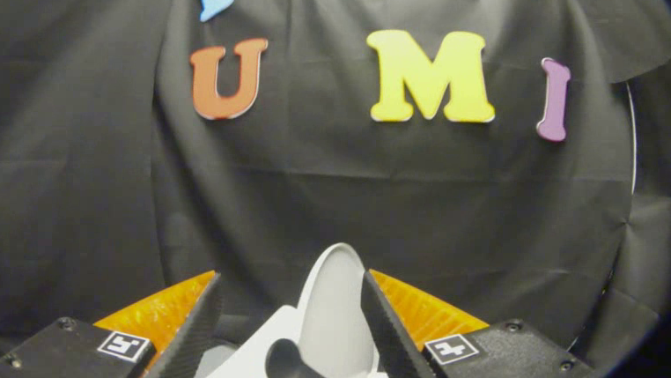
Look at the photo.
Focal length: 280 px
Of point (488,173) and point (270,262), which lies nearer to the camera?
point (488,173)
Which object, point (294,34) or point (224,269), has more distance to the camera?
point (224,269)
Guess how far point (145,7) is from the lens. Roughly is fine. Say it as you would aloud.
twenty-nine inches
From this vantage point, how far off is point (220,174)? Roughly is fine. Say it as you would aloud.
forty inches
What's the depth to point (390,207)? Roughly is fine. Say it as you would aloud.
thirty-six inches
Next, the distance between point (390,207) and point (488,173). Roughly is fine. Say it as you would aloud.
fourteen inches
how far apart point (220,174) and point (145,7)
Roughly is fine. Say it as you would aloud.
thirty-six inches
